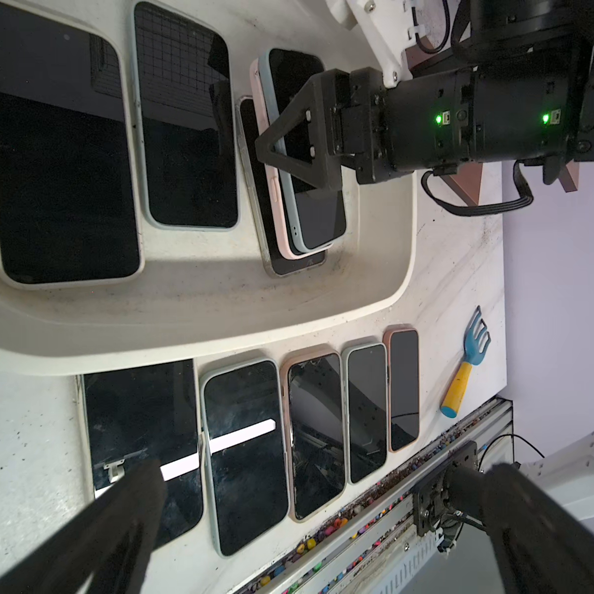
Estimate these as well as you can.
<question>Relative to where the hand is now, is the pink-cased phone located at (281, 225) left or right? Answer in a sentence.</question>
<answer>I'd say left.</answer>
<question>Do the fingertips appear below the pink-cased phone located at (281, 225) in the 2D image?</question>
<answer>Yes.</answer>
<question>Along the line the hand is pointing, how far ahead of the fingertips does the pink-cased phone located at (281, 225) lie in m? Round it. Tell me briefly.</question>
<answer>0.22 metres along the approach axis.</answer>
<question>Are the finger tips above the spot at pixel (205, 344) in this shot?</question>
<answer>No.</answer>
